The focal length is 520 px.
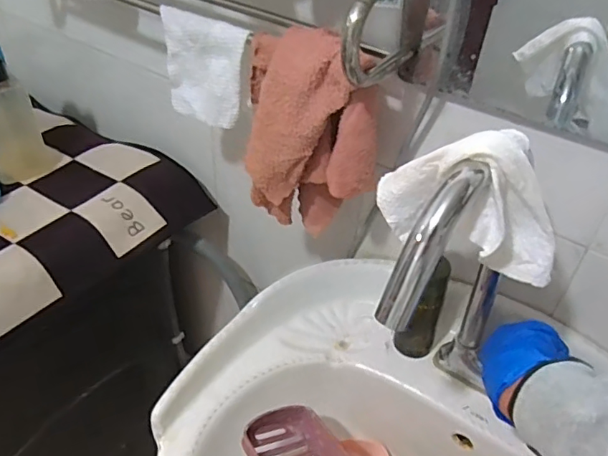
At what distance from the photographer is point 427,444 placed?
61.1 centimetres

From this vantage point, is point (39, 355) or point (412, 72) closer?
point (412, 72)

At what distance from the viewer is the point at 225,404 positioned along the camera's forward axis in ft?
1.887

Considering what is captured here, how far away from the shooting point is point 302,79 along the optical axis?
0.452m

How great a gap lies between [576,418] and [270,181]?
0.326m

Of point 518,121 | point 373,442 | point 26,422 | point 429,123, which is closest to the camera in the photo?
point 518,121

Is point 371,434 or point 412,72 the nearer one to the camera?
point 412,72

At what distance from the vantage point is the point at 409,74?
0.521 metres

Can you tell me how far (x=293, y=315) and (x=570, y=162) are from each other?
352mm

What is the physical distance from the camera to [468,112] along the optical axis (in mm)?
505

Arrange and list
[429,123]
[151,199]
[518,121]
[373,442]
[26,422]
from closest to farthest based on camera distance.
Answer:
[518,121] < [429,123] < [373,442] < [151,199] < [26,422]

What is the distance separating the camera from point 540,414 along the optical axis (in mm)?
358

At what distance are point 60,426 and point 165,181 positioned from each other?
454mm

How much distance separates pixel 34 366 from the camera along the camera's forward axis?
798 mm

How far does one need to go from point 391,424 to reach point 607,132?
1.341 ft

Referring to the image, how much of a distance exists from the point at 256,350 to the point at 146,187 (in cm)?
28.7

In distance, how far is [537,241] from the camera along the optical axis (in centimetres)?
37.2

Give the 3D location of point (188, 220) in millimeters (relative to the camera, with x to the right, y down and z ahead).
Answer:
(-165, -11, 747)

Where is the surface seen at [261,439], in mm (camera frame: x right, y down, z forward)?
(-44, 217, 536)

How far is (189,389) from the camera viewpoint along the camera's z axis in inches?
22.17

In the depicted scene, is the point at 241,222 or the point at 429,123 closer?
the point at 429,123

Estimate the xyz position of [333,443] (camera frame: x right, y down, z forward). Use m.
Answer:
(0.031, 0.223, 0.539)

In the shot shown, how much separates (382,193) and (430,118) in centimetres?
18.2
